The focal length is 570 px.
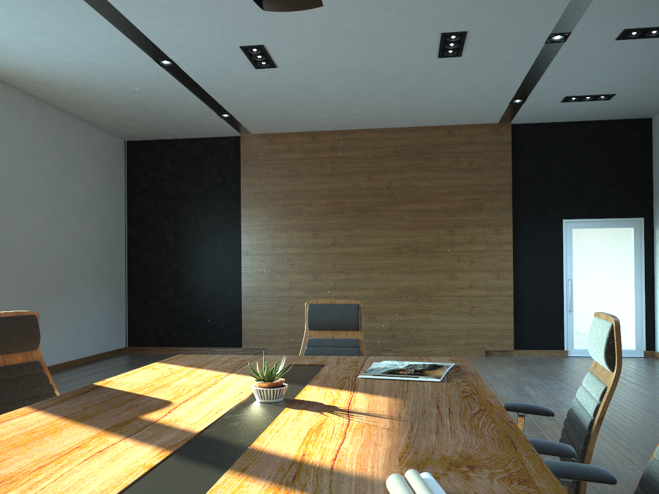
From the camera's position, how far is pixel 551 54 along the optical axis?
20.6 ft

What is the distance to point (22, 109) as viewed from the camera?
7.35 meters

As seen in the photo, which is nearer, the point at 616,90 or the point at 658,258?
the point at 616,90

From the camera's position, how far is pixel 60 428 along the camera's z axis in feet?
6.05

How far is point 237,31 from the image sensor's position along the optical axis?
5.63m

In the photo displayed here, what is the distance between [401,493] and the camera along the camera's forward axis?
1156 millimetres

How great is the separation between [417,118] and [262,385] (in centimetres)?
729

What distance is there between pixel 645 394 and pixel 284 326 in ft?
17.6

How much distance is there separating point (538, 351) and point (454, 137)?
3664 mm

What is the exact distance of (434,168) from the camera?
9.19 meters

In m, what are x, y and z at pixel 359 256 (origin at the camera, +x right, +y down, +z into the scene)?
(0.49, -0.28, 9.34)

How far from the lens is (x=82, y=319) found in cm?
865

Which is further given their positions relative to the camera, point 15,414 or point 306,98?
point 306,98

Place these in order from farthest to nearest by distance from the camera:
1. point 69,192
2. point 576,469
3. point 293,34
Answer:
1. point 69,192
2. point 293,34
3. point 576,469

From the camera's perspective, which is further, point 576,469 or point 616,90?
point 616,90

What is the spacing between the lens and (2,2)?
499 centimetres

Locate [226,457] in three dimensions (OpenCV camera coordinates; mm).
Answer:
(-276, 497, 1535)

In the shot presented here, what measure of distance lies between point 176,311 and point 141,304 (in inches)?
26.0

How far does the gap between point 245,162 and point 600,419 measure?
27.1ft

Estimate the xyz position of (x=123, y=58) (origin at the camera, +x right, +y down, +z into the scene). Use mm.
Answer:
(-2275, -2367, 6289)

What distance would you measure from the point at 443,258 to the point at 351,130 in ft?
8.49

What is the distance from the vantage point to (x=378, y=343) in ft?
30.5

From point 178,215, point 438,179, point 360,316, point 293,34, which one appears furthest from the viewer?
point 178,215
